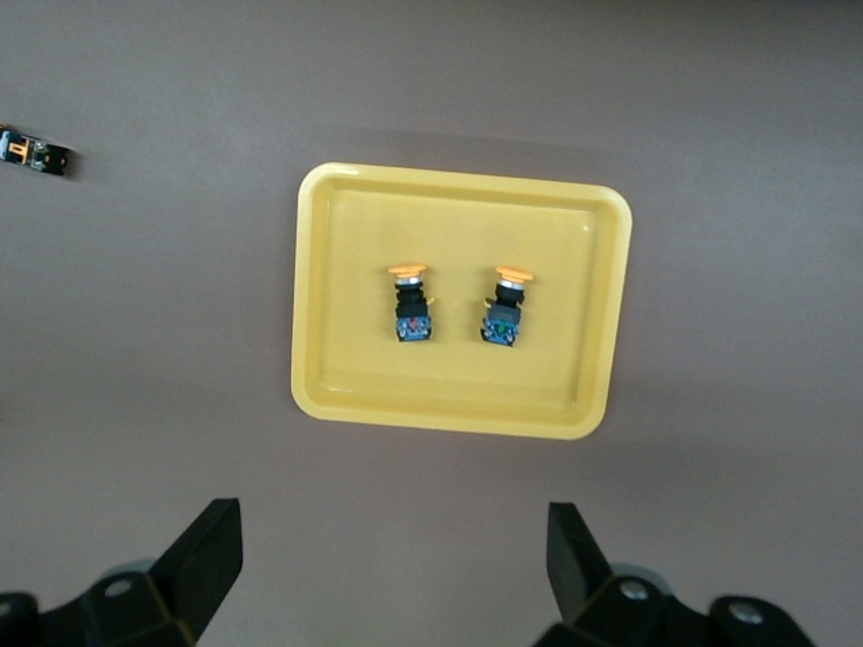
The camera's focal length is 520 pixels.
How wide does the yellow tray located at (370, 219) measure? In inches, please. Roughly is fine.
Roughly 13in
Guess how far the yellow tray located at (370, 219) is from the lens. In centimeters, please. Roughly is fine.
Roughly 55cm
